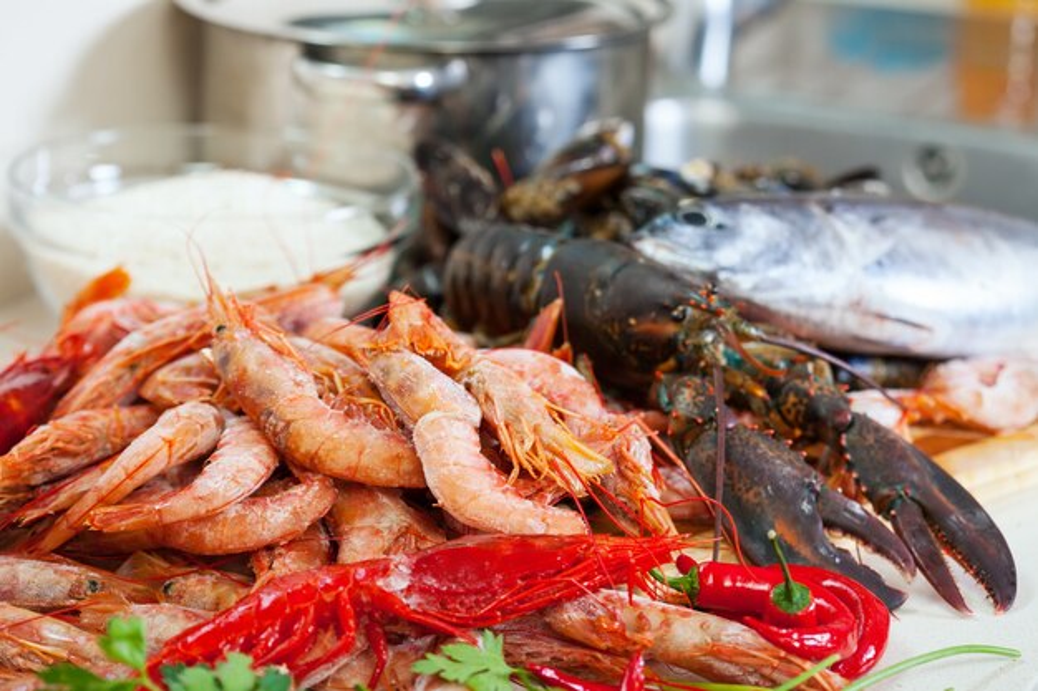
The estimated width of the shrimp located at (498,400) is 0.8 inches.
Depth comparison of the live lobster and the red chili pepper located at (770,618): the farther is the live lobster.
